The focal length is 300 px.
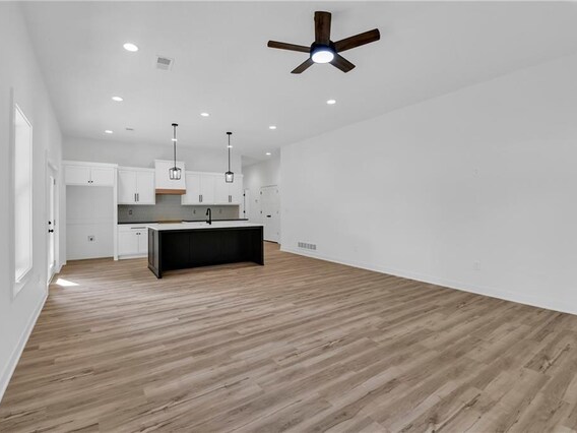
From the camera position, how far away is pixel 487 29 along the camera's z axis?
10.1 ft

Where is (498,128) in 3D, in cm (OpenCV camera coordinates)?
(300, -126, 421)

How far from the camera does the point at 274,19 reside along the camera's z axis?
2905 millimetres

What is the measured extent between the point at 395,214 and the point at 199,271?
400 cm

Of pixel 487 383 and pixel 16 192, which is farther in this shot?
pixel 16 192

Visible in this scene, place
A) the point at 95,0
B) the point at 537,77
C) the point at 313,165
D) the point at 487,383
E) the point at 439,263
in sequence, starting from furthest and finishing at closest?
the point at 313,165 > the point at 439,263 > the point at 537,77 > the point at 95,0 > the point at 487,383

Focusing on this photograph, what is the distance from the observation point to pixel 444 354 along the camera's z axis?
260cm

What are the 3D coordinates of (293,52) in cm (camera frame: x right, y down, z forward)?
(6, -192, 348)

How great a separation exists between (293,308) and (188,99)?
3.74 meters

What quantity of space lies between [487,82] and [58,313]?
6515 millimetres

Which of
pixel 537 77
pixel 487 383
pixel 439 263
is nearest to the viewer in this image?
pixel 487 383

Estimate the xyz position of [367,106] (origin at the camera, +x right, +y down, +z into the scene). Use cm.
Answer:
(143, -200, 538)

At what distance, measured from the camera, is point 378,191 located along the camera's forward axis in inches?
236

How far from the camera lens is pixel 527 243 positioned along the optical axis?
13.0 ft

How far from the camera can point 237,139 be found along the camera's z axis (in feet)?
25.9

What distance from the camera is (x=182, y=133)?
285 inches

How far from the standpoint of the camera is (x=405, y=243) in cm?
547

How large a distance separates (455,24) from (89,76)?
4.56m

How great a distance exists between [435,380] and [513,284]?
2.78 m

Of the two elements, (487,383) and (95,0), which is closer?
(487,383)

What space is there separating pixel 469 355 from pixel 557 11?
332cm

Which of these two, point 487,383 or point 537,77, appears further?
point 537,77

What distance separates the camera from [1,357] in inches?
83.6
